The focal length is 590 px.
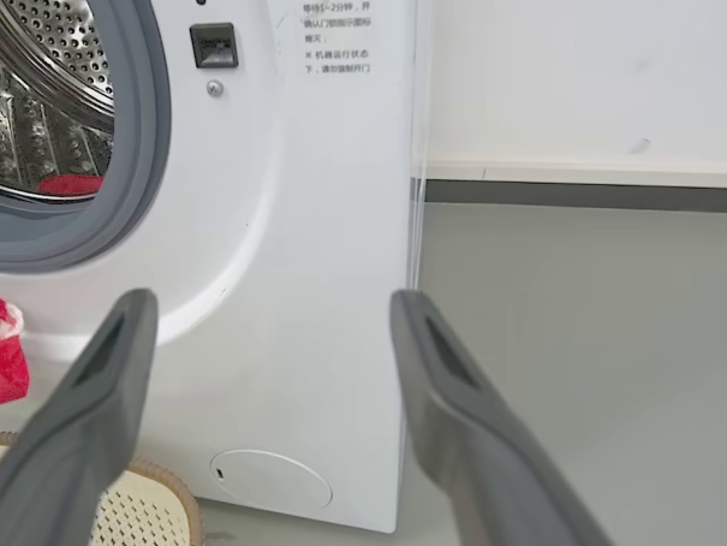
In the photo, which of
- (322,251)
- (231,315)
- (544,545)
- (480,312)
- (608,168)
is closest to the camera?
(544,545)

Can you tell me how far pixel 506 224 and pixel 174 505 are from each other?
68.4cm

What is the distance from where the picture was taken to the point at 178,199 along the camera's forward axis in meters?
0.354

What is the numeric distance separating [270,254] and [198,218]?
56 millimetres

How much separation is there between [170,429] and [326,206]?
28.3 cm

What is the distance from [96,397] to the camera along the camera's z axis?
7.9 cm

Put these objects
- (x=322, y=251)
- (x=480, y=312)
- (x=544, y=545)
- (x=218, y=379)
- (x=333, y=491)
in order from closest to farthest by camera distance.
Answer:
1. (x=544, y=545)
2. (x=322, y=251)
3. (x=218, y=379)
4. (x=333, y=491)
5. (x=480, y=312)

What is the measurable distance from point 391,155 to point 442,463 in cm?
22.6

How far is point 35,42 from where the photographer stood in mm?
709

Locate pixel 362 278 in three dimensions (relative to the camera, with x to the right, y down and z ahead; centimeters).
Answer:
(-0.2, 0.3, 35.3)

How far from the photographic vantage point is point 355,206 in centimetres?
31.9

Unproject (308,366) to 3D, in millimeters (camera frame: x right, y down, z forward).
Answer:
(-40, 65, 412)

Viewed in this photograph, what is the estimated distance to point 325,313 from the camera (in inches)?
14.77

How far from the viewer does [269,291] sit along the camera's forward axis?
1.203ft

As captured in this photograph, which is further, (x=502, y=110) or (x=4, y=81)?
(x=502, y=110)

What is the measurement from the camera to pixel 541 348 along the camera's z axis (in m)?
0.775

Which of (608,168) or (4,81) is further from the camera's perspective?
(608,168)

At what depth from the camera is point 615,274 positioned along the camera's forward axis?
87.3cm

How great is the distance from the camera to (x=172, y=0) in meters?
0.275

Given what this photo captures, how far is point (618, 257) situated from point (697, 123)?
20.9 centimetres

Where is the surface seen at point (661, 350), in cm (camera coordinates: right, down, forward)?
(35.3, 9.3, 77.1)

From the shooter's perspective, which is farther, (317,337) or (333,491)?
(333,491)

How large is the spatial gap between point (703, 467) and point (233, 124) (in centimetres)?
59.8
